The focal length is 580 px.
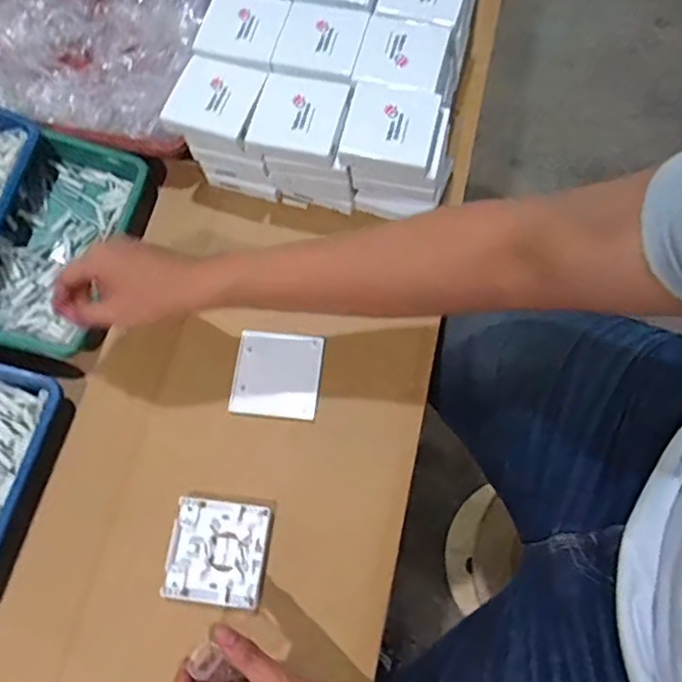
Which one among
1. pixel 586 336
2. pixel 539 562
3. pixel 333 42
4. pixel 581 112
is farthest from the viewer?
pixel 581 112

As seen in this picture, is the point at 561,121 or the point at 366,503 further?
the point at 561,121

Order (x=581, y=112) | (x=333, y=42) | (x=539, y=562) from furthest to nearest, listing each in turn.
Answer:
(x=581, y=112) → (x=333, y=42) → (x=539, y=562)

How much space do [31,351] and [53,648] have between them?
27.3cm

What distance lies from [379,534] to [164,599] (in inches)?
7.93

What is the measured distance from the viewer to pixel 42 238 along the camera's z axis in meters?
0.623

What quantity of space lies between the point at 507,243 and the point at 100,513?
1.456 feet

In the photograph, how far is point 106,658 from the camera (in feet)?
1.657

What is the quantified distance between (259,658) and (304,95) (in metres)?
0.501

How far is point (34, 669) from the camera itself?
50.4 centimetres

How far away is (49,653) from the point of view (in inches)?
19.99

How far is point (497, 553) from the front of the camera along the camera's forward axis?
2.939 feet

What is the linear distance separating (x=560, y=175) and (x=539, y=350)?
1.128 meters

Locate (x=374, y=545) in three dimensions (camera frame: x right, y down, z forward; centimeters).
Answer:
(3.1, 18.9, 53.4)

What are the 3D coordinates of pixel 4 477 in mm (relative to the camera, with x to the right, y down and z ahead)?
(-319, 130, 549)

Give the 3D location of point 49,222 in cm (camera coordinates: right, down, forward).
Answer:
(-31.8, -12.9, 63.0)

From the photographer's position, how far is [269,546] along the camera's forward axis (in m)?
0.529

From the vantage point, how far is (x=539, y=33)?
4.870 ft

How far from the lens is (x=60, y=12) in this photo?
2.359 ft

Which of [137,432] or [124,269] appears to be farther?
[137,432]

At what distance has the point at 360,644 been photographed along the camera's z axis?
1.660ft

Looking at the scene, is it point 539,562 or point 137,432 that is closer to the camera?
point 539,562

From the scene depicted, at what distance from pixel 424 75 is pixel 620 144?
1.359m
